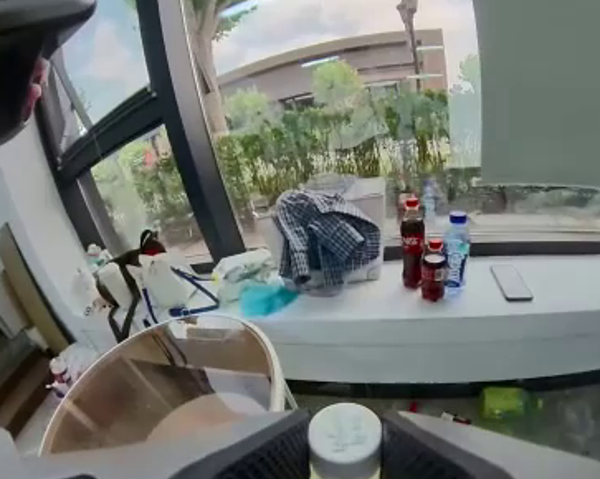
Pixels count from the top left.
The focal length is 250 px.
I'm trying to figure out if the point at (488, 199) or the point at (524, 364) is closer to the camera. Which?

the point at (524, 364)

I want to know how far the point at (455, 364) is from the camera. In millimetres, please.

537 millimeters

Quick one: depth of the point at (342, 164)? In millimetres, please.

793 millimeters

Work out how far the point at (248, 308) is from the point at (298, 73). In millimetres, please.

683 millimeters

